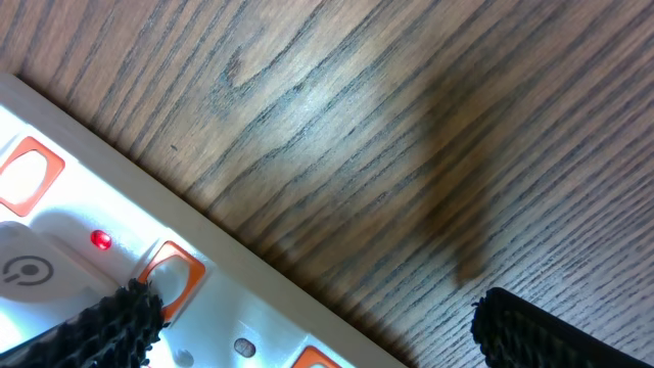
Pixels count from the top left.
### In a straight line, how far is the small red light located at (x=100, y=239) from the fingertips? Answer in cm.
About 7 cm

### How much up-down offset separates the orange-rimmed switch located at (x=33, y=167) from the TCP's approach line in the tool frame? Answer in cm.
Up 3 cm

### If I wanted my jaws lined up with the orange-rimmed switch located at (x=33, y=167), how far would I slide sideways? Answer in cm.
Left 9 cm

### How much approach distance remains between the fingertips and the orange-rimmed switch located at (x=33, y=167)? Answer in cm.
About 2 cm

